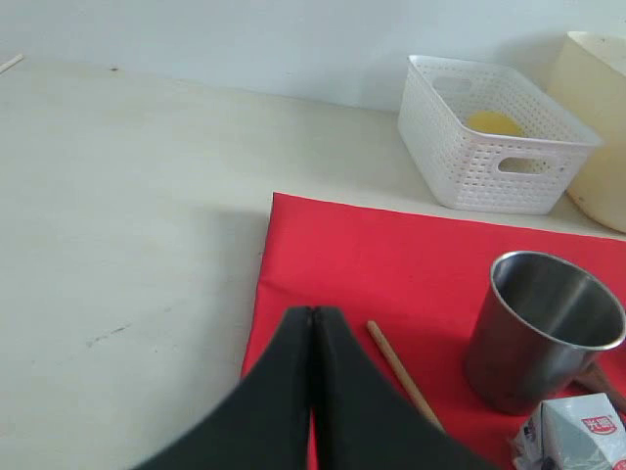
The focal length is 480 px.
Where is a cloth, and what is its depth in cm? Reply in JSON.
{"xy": [405, 271], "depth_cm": 38.9}
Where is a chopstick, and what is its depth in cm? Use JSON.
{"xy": [377, 335], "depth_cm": 33.4}
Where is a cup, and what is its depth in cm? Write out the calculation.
Pixel: (551, 317)
Edge pixels: (464, 373), (592, 275)
Size in the image = √((592 - 464)² + (373 - 275)²) = 161 px
True size ≈ 10.1 cm
Depth = focal length · true size / size in the image = 480 · 10.1 / 161 = 30.1 cm
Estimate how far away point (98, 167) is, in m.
0.463
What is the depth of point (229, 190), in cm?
46.4
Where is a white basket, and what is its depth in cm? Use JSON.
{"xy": [474, 170], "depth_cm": 46.0}
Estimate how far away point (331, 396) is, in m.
0.078
